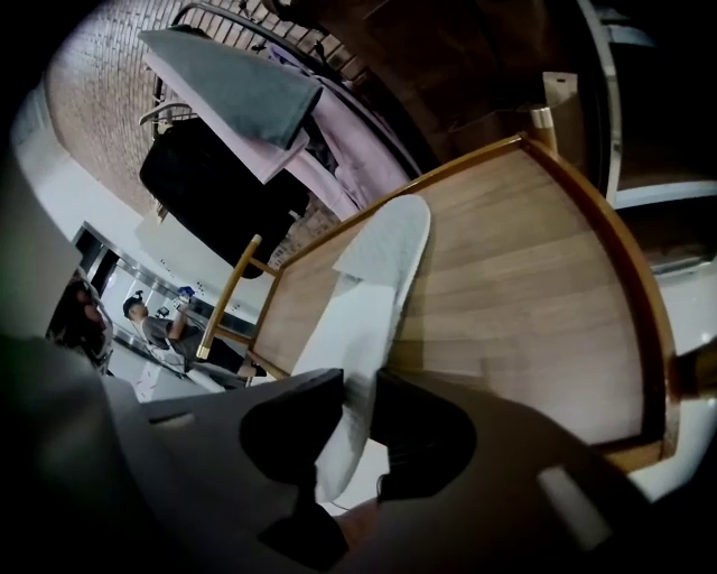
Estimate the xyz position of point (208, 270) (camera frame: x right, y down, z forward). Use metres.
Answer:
(-1.407, -0.153, 1.255)

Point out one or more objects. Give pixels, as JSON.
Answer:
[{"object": "grey toe band", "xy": [375, 281]}]

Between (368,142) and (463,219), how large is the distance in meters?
0.26

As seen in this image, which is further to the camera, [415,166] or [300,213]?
[300,213]

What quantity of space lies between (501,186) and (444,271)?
0.10 metres

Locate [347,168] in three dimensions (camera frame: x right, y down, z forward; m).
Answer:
(-0.029, -0.263, 0.330)

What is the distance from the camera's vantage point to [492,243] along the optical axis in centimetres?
11.0

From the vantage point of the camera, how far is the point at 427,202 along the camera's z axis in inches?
7.24

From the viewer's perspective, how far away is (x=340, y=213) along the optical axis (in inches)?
18.38

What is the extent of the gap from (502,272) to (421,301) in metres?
0.07

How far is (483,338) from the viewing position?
3.64 inches

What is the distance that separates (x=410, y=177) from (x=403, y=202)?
234 millimetres

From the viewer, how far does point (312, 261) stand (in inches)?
14.37

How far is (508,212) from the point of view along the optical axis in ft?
0.35

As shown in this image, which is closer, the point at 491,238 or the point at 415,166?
the point at 491,238

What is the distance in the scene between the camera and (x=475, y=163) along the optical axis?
0.490 feet

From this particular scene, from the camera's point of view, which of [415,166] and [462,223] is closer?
[462,223]

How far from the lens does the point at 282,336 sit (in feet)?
1.04
